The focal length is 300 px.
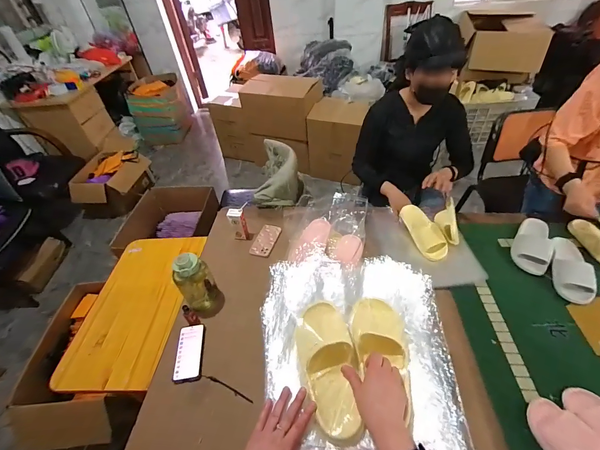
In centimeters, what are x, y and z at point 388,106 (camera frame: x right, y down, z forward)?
(36.6, -48.7, 123.0)

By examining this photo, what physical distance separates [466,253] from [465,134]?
536 mm

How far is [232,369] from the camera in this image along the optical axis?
1.180 m

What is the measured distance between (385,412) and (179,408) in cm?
59.9

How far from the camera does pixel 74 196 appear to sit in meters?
2.017

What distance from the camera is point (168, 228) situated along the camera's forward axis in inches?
68.13

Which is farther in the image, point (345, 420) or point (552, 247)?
point (552, 247)

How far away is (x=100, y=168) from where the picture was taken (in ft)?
8.119

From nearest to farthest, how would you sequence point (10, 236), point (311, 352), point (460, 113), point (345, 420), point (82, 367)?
point (345, 420), point (311, 352), point (82, 367), point (460, 113), point (10, 236)

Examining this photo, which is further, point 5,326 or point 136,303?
point 5,326

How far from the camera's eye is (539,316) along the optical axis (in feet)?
3.044

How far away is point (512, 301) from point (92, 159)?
113.89 inches

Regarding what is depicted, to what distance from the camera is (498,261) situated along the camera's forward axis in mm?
1098

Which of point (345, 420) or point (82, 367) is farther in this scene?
point (82, 367)

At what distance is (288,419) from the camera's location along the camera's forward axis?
51.7cm

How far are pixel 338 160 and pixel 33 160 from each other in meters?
2.213

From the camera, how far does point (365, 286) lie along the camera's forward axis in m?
0.686

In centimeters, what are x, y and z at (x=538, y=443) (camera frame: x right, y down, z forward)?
(55.5, 50.7, 68.2)

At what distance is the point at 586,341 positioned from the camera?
866mm

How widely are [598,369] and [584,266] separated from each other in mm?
347

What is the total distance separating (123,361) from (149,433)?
25.0 centimetres

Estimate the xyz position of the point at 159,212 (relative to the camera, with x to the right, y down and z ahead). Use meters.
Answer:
(-0.860, -0.075, 1.848)

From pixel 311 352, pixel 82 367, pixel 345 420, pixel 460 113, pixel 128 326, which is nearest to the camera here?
pixel 345 420
